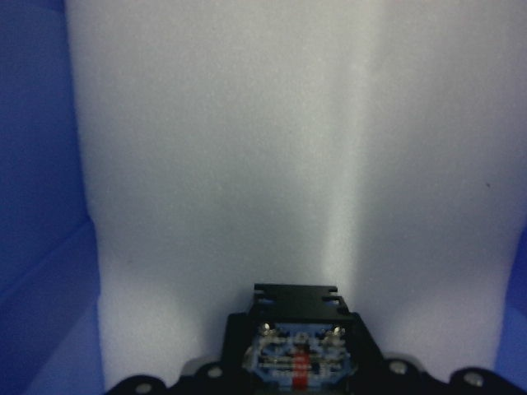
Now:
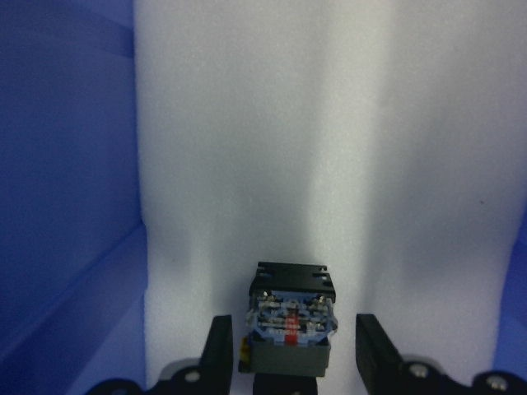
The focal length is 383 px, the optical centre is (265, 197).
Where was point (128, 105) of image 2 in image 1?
[62, 73]
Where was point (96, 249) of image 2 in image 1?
[20, 259]
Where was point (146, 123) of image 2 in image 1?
[88, 97]
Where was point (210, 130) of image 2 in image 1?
[168, 104]
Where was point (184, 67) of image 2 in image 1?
[133, 24]
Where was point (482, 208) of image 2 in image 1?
[490, 194]
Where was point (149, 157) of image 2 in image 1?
[94, 139]
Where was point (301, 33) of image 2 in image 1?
out of view
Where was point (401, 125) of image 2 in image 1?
[399, 97]
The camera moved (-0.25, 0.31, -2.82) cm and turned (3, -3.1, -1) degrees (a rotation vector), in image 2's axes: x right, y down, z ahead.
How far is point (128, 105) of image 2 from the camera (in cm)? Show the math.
In image 1: (62, 73)
Lens distortion: small
With the camera's turn undone = (62, 73) rotated by (-3, 3.1, 1) degrees = (93, 95)
Parallax in x = 93 - 128 = -35 px
Pixels from centre = 93 - 265 = -172 px
Depth = (focal length * move right - pixels from centre * move ahead) / parallax = (383 * (-0.25) - (-172) * (-2.82)) / (-35) = (-95.75 - 485.04) / (-35) = -580.79 / (-35) = 16.6 cm
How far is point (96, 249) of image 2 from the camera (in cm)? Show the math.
In image 1: (20, 259)
Lens distortion: small
With the camera's turn undone = (20, 259) rotated by (-3, 3.1, 1) degrees = (45, 273)
Parallax in x = 45 - 96 = -51 px
Pixels from centre = 45 - 265 = -220 px
Depth = (focal length * move right - pixels from centre * move ahead) / parallax = (383 * (-0.25) - (-220) * (-2.82)) / (-51) = (-95.75 - 620.4) / (-51) = -716.15 / (-51) = 14.0 cm
